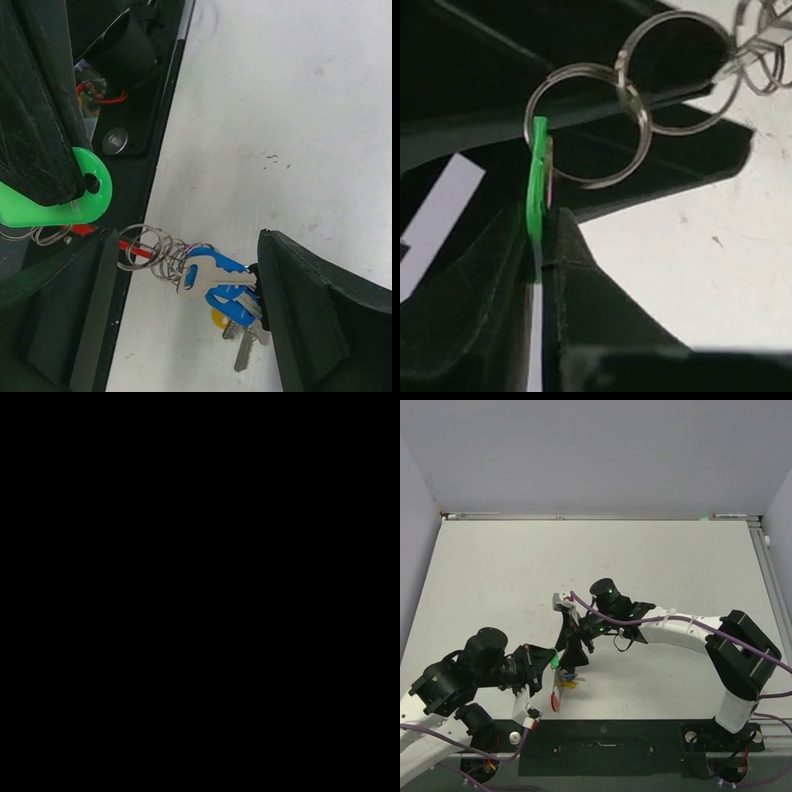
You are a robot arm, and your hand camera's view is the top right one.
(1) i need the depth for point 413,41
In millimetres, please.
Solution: Approximately 153 millimetres.
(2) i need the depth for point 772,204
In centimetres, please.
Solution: That's 41.7 centimetres.
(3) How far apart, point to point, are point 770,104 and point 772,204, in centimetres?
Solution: Roughly 7.3 centimetres in a straight line.
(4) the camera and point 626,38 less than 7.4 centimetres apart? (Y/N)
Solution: N
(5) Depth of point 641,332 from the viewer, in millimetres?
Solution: About 81 millimetres from the camera.
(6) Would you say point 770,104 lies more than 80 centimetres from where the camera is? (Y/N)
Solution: N
